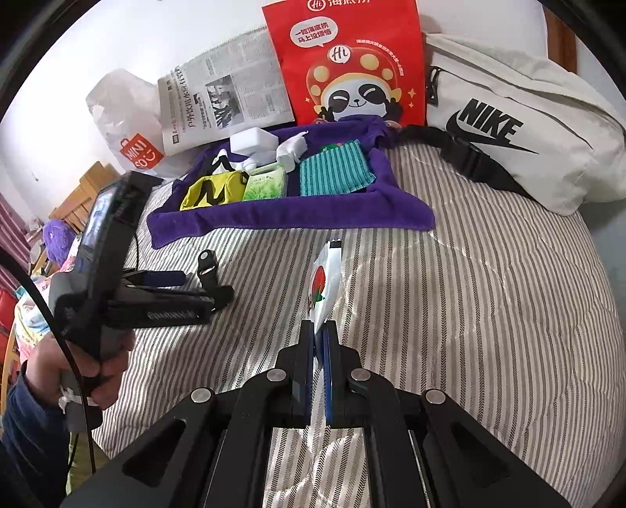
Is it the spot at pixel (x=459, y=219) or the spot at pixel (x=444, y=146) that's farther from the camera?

The spot at pixel (x=444, y=146)

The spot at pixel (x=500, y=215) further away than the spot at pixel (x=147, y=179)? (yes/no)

Yes

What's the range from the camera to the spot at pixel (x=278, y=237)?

10.4 inches

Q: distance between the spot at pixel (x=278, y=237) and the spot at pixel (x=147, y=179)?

6.3 inches

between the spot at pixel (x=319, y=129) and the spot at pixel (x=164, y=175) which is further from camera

The spot at pixel (x=164, y=175)

